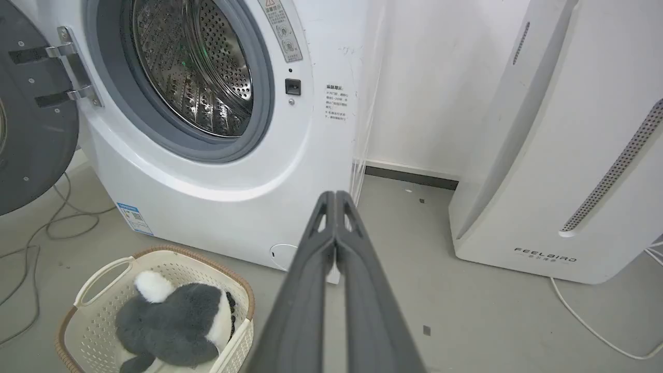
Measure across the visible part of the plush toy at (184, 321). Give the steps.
Real size ≈ 21.6 cm
Edges: (115, 321), (233, 321)
Size in the image = 233 - 115 = 118 px
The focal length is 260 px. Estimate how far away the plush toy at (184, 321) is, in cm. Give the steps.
Depth = focal length · real size / size in the image = 260 · 21.6 / 118 = 47.6 cm
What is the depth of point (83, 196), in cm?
88.0
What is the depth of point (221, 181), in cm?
52.2
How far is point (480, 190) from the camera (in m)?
0.598
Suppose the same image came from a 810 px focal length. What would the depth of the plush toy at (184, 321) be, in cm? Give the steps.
Depth = focal length · real size / size in the image = 810 · 21.6 / 118 = 148.3 cm
